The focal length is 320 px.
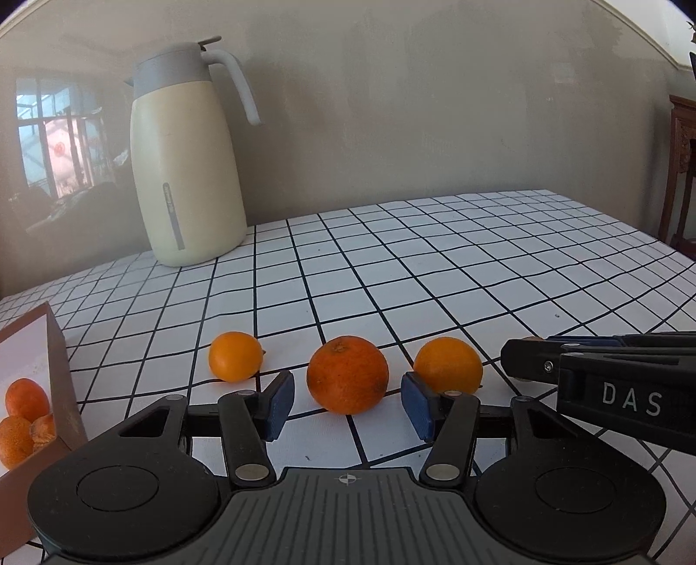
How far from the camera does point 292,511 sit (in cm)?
4.9

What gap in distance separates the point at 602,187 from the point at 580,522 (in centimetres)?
91.3

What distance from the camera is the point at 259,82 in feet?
1.255

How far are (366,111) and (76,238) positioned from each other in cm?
52.9

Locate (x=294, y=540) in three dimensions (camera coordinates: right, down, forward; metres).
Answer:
(-0.009, 0.040, 0.043)

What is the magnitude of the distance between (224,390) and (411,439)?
0.377 feet

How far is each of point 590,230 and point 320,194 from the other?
1.358 feet

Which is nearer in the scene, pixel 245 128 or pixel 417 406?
pixel 417 406

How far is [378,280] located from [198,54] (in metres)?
0.329

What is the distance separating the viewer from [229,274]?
1.064 ft

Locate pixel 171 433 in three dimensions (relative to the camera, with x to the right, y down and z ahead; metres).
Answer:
(-0.046, 0.034, 0.071)

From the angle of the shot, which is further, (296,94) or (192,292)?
(296,94)

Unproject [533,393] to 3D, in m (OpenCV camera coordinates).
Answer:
(0.107, 0.054, 0.160)

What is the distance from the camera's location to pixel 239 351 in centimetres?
18.2

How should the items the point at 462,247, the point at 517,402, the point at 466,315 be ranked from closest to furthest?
the point at 517,402, the point at 466,315, the point at 462,247

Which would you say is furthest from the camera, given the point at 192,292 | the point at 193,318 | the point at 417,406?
the point at 192,292

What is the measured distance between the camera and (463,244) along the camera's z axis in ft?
1.114

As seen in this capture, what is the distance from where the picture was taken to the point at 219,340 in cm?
18.4

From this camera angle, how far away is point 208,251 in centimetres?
35.2

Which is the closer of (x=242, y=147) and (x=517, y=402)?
(x=517, y=402)

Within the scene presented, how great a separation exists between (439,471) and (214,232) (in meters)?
0.357

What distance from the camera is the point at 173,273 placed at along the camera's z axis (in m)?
0.346

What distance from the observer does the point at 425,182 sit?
1.697 ft
